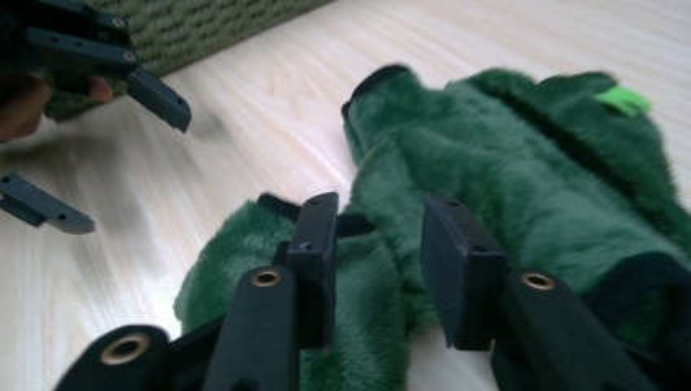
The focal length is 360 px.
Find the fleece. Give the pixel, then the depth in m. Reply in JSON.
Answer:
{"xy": [522, 178], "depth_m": 0.143}

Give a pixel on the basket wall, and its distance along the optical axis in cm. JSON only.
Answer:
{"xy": [202, 25], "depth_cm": 29.4}

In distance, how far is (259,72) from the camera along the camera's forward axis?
0.291 m

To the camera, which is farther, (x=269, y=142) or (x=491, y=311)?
(x=269, y=142)

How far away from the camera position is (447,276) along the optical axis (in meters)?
0.078

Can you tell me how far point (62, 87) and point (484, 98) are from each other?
24.8cm

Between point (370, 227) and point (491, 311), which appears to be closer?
point (491, 311)

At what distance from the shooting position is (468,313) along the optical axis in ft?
0.234

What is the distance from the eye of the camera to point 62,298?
18.8cm

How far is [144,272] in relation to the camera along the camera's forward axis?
19.1 centimetres

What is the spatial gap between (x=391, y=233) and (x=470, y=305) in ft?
0.213

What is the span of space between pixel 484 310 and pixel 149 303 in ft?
0.562

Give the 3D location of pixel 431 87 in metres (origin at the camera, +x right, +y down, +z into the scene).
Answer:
(0.062, -0.078, 0.254)

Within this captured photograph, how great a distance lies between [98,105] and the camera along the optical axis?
29.2cm

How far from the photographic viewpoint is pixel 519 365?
0.202ft

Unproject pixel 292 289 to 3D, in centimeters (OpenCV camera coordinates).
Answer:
(-0.9, 1.7, 6.3)

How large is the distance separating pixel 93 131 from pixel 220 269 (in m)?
0.222

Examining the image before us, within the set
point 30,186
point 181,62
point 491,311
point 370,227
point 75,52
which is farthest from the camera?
point 181,62

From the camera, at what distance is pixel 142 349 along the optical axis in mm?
53
